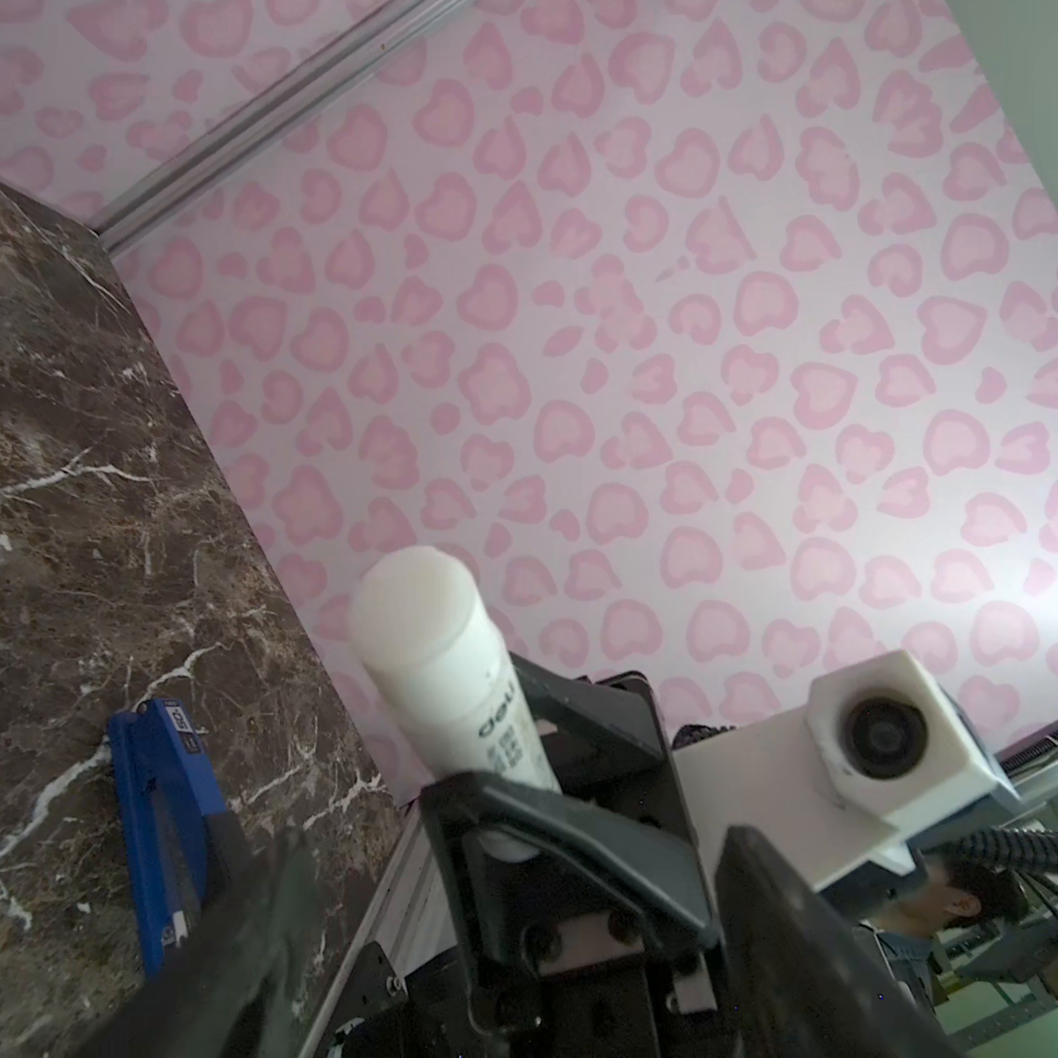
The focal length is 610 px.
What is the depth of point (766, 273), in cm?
69.3
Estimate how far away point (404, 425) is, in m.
0.728
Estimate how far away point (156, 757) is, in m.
0.377
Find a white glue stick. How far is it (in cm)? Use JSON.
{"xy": [424, 638], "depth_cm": 10.2}
